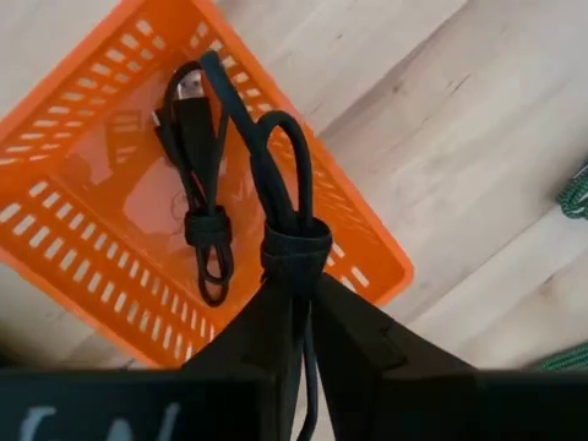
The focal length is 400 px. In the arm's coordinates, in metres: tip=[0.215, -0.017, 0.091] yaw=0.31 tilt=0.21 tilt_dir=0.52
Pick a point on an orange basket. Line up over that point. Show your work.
Orange basket: pixel (64, 195)
Spot straight below the gripper: (247, 202)
Error right in the image ≈ -0.086 m
Error up in the image ≈ 0.009 m
Image right, in the arm's axes = (cos(yaw), sin(yaw)) = (cos(0.31), sin(0.31)) = (0.952, 0.305)
Image up, in the arm's axes = (-sin(yaw), cos(yaw)) = (-0.305, 0.952)
Move = error right * image right + error up * image up = -0.086 * (0.952, 0.305) + 0.009 * (-0.305, 0.952) = (-0.085, -0.018) m
Goal = tip + move = (0.215, -0.017) + (-0.085, -0.018) = (0.130, -0.035) m
Length of the move = sqrt((-0.085)^2 + (-0.018)^2) = 0.087 m
Lined up before moving (within 0.02 m)? 0.087 >= 0.02, so no
